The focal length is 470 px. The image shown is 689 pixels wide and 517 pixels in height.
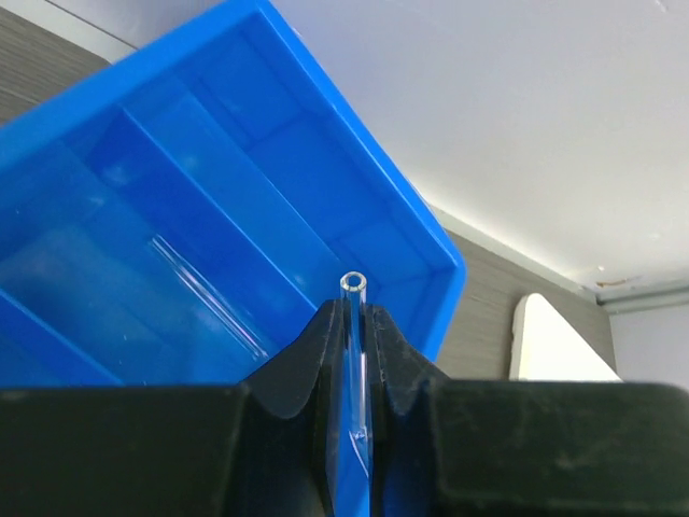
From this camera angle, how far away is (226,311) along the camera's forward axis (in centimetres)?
25.9

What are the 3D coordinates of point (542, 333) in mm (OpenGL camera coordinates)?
(213, -81, -494)

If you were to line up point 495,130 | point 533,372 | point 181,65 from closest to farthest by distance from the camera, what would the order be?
point 181,65, point 495,130, point 533,372

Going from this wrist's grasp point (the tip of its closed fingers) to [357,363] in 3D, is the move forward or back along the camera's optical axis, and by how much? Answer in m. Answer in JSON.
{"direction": "back", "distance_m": 0.022}

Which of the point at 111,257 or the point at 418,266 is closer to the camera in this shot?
the point at 111,257

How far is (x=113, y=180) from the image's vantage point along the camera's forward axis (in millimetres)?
228

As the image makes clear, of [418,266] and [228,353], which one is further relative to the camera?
[418,266]

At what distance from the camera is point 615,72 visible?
28.1 centimetres

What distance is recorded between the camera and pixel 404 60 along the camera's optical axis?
283 millimetres

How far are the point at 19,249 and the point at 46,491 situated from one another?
211mm

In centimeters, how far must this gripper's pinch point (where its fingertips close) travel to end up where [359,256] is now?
16.6

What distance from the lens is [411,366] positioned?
0.094m

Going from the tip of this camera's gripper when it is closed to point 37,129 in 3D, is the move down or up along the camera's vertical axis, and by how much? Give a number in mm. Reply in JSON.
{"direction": "up", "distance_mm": 59}

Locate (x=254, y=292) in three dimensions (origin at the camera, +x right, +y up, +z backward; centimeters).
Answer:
(-4.7, -1.8, -24.4)

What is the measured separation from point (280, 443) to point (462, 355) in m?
0.377

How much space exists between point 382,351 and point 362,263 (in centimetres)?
21.5

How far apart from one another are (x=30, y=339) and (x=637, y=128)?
0.384m

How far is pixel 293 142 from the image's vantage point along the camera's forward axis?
27.1cm

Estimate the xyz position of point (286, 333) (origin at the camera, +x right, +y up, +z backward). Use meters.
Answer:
(-0.032, -0.042, -0.259)

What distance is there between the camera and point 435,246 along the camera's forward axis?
0.913 feet

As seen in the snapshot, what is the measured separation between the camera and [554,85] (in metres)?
0.294

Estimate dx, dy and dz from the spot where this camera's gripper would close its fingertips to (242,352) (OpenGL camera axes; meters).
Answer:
(-0.058, -0.034, -0.111)

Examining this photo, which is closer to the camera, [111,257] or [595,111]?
[111,257]

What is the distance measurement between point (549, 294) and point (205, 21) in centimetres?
48.0

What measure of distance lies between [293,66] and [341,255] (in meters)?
0.128

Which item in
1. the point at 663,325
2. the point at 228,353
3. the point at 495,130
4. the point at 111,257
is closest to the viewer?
the point at 111,257

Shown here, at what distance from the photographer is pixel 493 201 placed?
0.438 m
